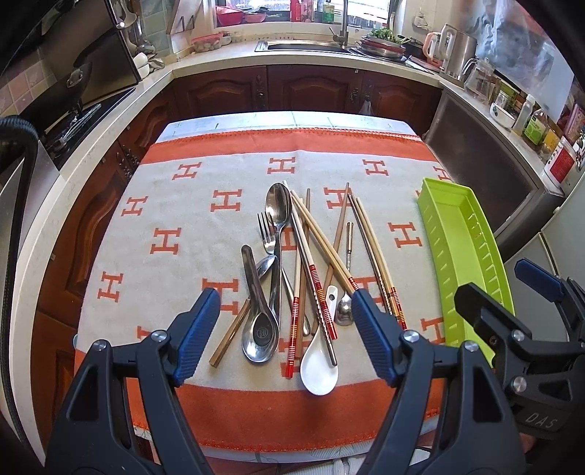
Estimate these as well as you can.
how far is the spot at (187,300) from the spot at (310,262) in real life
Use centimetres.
15.5
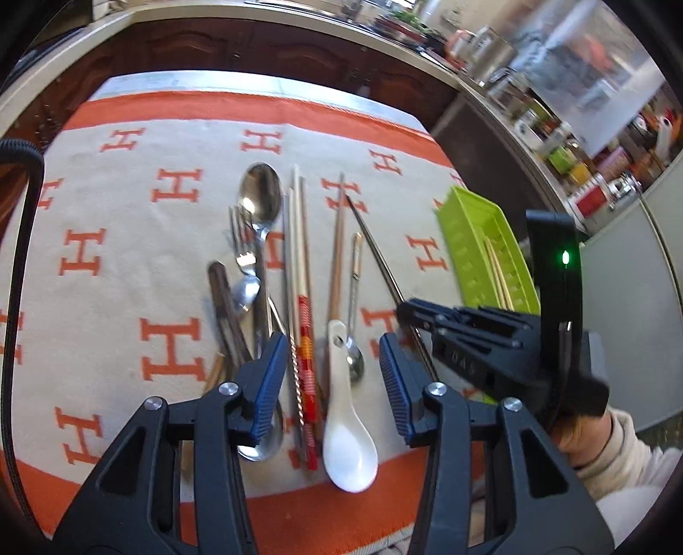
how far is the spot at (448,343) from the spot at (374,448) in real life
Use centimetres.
9.2
